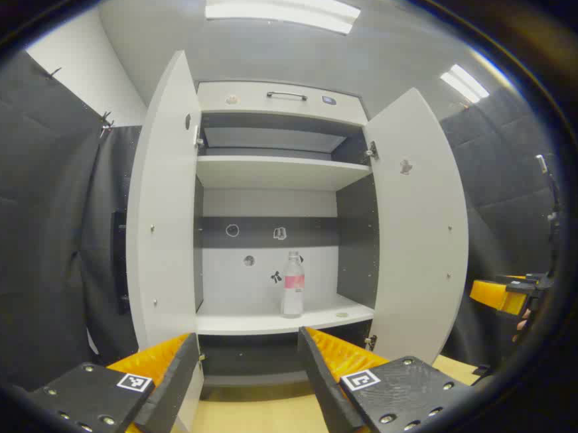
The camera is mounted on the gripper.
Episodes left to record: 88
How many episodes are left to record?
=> There are 88 episodes left to record.
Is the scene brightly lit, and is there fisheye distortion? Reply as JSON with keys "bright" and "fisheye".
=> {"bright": true, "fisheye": true}
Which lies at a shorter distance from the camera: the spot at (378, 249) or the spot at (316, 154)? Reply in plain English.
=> Of the spot at (378, 249) and the spot at (316, 154), the shallower in depth is the spot at (378, 249).
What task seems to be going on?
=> Handling an item in a cabinet
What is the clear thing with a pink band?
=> It is a bottle.
